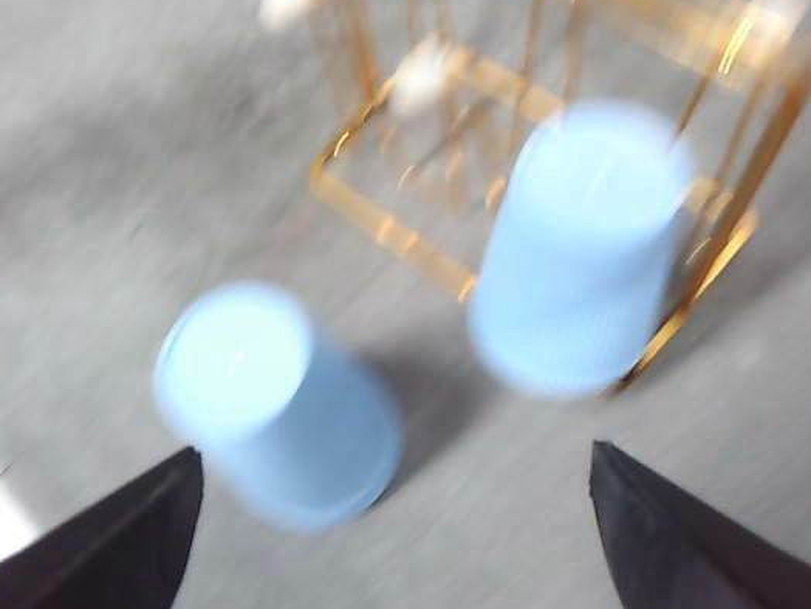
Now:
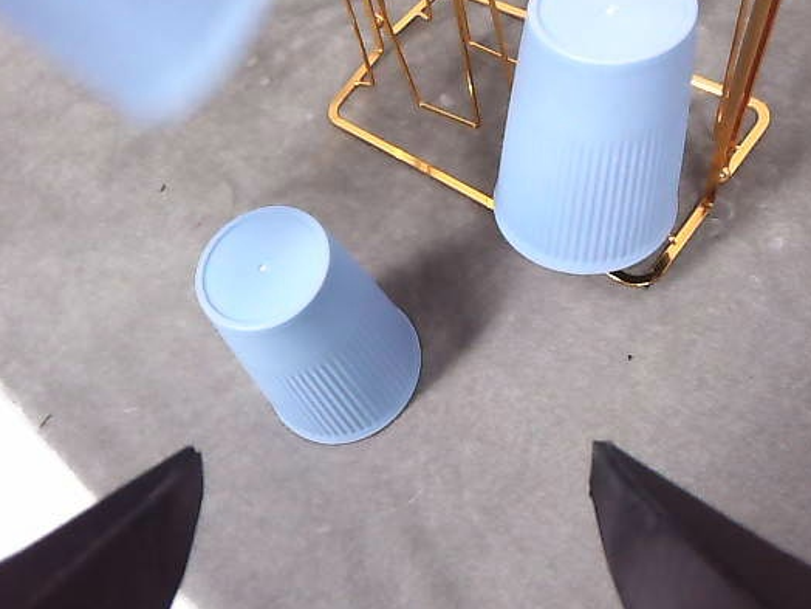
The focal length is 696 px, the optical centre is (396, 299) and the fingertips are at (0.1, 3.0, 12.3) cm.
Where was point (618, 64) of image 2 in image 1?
[604, 233]
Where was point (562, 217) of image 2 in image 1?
[539, 346]
